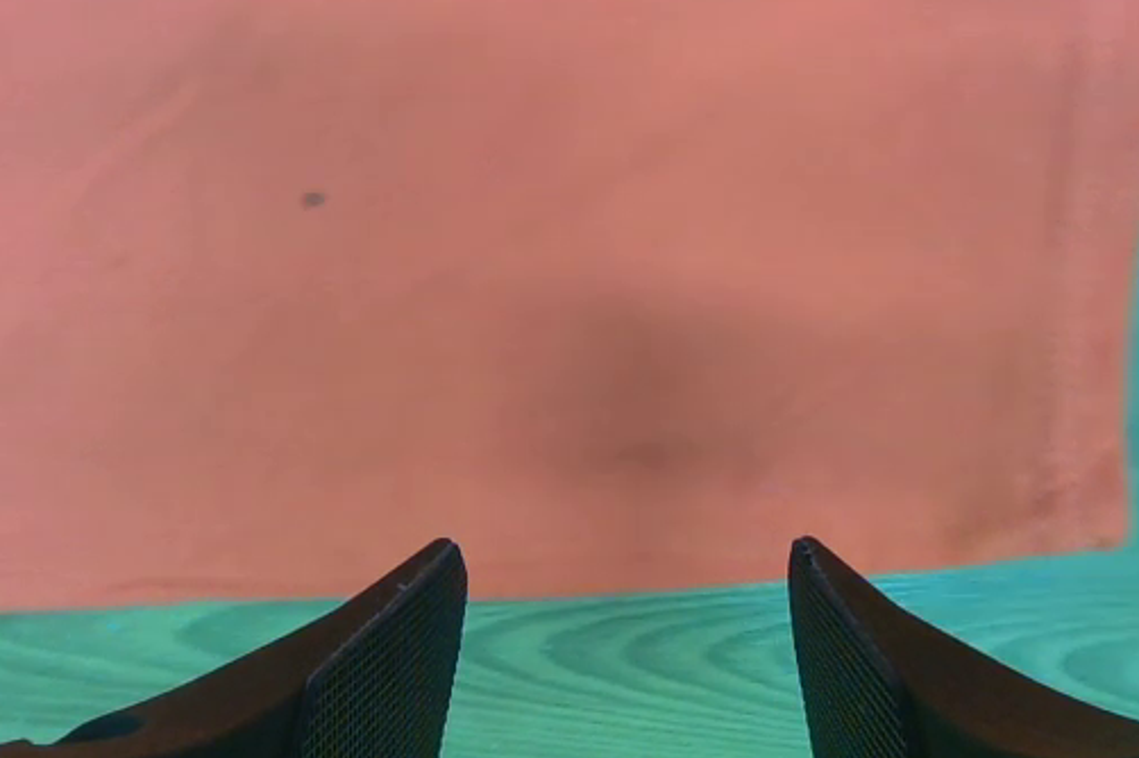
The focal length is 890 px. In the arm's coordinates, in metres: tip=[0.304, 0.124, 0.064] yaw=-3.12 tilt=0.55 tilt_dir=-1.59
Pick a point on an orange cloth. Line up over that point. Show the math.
Orange cloth: pixel (622, 243)
Where the gripper would land: (623, 458)
Offset right in the picture: about 0.001 m
Offset up in the picture: about 0.047 m
Picture right, in the arm's axes = (cos(yaw), sin(yaw)) = (cos(-3.12), sin(-3.12)) = (-1.000, -0.022)
Picture up, in the arm's axes = (-sin(yaw), cos(yaw)) = (0.022, -1.000)
Move = offset right * picture right + offset up * picture up = 0.001 * (-1.000, -0.022) + 0.047 * (0.022, -1.000) = (0.000, -0.047) m
New position = tip + move = (0.304, 0.124) + (0.000, -0.047) = (0.304, 0.077) m
Distance to move = sqrt(0.000^2 + (-0.047)^2) = 0.047 m
Lined up to begin with (within 0.02 m)? 0.047 >= 0.02, so no
